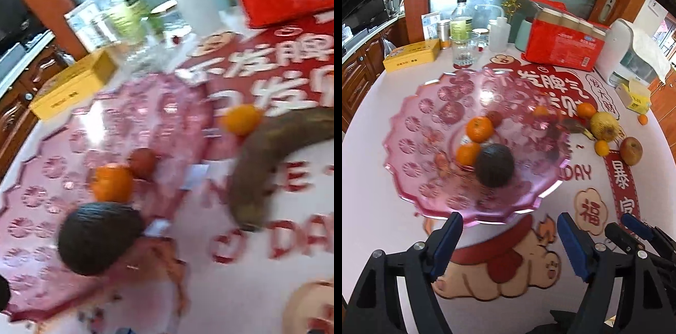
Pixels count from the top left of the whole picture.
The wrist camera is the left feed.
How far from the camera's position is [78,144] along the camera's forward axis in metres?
0.405

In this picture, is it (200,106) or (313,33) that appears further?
(313,33)

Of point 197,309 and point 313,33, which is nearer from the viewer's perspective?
point 197,309

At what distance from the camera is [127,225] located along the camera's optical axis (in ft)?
0.868

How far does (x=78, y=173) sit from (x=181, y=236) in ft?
0.582

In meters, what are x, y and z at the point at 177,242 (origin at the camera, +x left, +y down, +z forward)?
(-0.009, 0.062, 0.275)

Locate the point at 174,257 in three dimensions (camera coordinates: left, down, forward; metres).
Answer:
(-0.005, 0.073, 0.266)

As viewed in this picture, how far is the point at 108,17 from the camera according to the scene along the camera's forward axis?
61.2cm

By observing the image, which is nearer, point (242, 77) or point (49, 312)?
point (49, 312)

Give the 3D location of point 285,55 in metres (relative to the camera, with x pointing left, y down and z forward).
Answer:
(-0.141, -0.146, 0.392)

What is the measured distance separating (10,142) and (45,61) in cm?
56.6

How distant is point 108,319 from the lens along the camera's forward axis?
25.8 cm

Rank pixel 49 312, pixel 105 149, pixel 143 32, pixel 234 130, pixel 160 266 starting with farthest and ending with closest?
pixel 143 32 > pixel 105 149 > pixel 234 130 > pixel 160 266 > pixel 49 312

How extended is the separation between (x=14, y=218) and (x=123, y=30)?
405 mm

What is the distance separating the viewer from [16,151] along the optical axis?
1.485 metres

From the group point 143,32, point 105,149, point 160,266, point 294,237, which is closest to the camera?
point 294,237

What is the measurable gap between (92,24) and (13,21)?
1.803 meters

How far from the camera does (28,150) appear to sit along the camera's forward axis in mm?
643

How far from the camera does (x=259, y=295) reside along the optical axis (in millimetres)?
205

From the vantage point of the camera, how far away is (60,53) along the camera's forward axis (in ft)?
6.186

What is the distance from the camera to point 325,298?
0.180 meters

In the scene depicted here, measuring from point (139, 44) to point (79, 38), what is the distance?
247 millimetres

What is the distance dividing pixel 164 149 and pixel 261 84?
0.447 ft
